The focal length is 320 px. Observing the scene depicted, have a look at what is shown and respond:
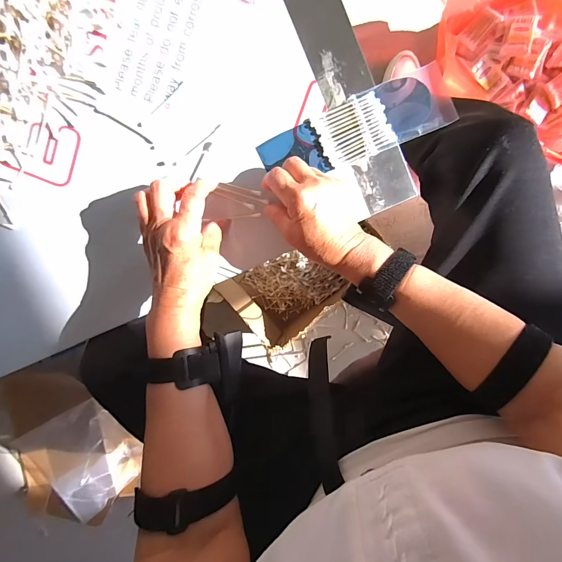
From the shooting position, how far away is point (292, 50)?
32.7 cm

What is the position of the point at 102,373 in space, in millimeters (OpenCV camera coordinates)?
(-212, 109, 419)

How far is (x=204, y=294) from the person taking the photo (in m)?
0.342

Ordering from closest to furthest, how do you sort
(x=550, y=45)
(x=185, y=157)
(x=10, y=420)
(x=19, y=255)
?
(x=185, y=157), (x=19, y=255), (x=550, y=45), (x=10, y=420)

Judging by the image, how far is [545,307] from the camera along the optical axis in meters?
0.301

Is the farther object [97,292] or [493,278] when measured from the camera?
[97,292]

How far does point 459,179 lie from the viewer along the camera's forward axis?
0.332 m

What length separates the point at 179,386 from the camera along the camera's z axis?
12.16 inches

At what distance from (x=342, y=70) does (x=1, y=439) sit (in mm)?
1360

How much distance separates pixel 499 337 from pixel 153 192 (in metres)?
0.329

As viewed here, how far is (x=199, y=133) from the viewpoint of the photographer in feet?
1.173

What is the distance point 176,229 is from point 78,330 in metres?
0.226

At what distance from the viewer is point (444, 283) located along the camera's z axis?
275 mm

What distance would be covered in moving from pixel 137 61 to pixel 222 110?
107mm

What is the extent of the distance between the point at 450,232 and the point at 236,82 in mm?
289

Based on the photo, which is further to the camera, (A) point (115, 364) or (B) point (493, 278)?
(A) point (115, 364)

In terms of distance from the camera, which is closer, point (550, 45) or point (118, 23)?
point (118, 23)

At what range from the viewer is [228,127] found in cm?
35.2

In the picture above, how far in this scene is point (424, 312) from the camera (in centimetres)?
27.0

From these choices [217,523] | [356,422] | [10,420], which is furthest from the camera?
[10,420]

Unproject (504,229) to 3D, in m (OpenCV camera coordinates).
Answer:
(0.231, -0.054, 0.305)

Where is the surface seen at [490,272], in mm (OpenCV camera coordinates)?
(219, -10, 314)

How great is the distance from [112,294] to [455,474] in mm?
414
